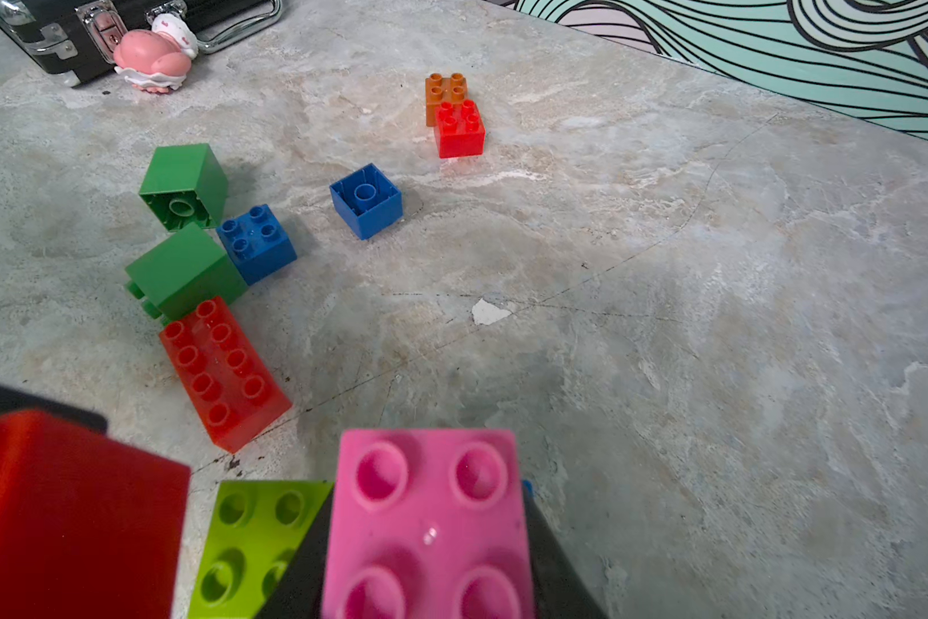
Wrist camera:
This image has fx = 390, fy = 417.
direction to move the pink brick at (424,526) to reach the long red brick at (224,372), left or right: left
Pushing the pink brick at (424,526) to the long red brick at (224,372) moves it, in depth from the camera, farther
